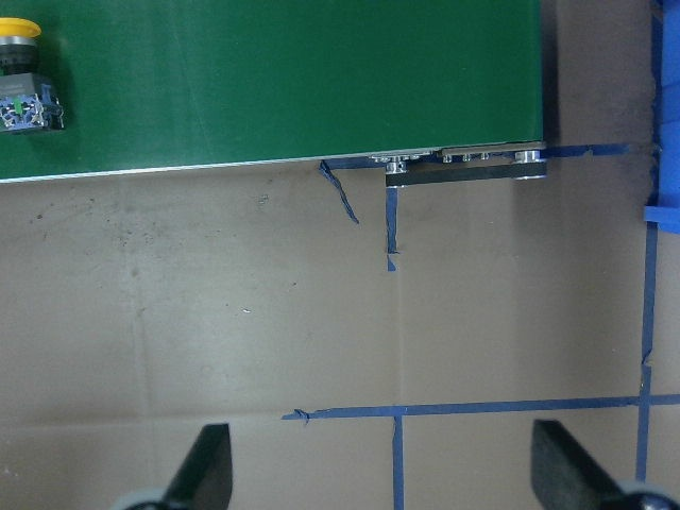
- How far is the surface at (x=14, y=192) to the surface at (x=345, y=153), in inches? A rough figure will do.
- Around 13 inches, point to point.
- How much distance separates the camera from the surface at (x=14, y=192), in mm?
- Close to 459 millimeters.
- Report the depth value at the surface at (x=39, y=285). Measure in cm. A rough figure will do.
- About 47 centimeters.
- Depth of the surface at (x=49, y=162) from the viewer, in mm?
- It's roughly 387 millimeters from the lens.
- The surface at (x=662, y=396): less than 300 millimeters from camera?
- no
